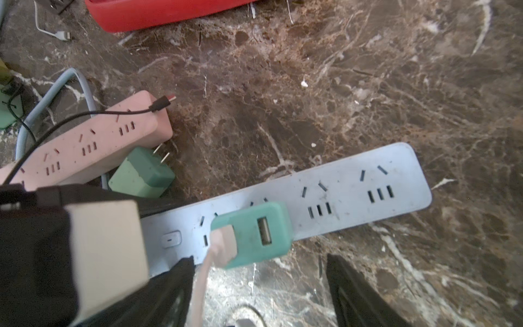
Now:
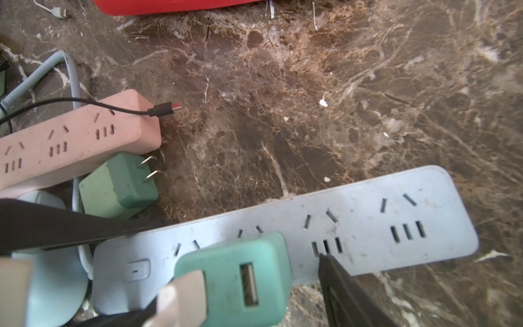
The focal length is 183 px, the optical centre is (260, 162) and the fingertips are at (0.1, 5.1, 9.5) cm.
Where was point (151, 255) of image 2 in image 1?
[180, 227]
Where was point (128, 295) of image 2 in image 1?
[167, 258]
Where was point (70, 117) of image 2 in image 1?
[95, 121]
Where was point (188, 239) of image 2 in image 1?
[209, 212]
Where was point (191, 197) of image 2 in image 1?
[204, 177]
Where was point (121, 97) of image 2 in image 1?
[135, 98]
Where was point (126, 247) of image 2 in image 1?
[159, 223]
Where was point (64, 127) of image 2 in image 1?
[91, 130]
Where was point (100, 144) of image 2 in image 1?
[124, 138]
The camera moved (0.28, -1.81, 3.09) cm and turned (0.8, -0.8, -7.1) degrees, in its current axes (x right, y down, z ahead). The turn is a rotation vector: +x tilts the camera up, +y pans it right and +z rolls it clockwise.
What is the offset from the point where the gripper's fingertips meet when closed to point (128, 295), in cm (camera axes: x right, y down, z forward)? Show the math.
Same point in image 1: (167, 258)
Lens distortion: small
With the camera's turn undone = (167, 258) rotated by (-0.8, 0.8, 7.1) degrees = (158, 248)
Parallax in y = 248 − 295 = -47 px
Pixels from centre = 248 − 162 = 86 px
Depth = (focal length × move down − pixels from centre × move ahead) ÷ parallax = (183 × (-1.81) − 86 × 3.09) ÷ (-47) = (-331.23 − 265.74) ÷ (-47) = -596.97 ÷ (-47) = 12.7 cm
Right of the camera ≈ -9.1 cm
Down from the camera ≈ 8.6 cm
Offset = (right, down, depth) − fingertips = (-9.1, 8.6, 12.7) − (0.1, 5.1, 9.5) = (-9.2, 3.5, 3.2) cm
Would closing now pinch that exact spot? no
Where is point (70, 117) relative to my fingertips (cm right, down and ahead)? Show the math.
Same point in image 1: (95, 121)
Lens distortion: small
With the camera's turn undone = (95, 121) rotated by (-0.8, 0.8, 7.1) degrees = (106, 105)
Parallax in x = 106 − 70 = 36 px
Pixels from centre = 106 − 260 = -154 px
Depth = (focal length × move right − pixels from centre × move ahead) ÷ parallax = (183 × 0.28 − (-154) × 3.09) ÷ 36 = (51.24 − (-475.86)) ÷ 36 = 527.1 ÷ 36 = 14.6 cm
Right of the camera ≈ -15.2 cm
Down from the camera ≈ -3.3 cm
Offset = (right, down, depth) − fingertips = (-15.2, -3.3, 14.6) − (0.1, 5.1, 9.5) = (-15.3, -8.4, 5.1) cm
Would closing now pinch that exact spot? no
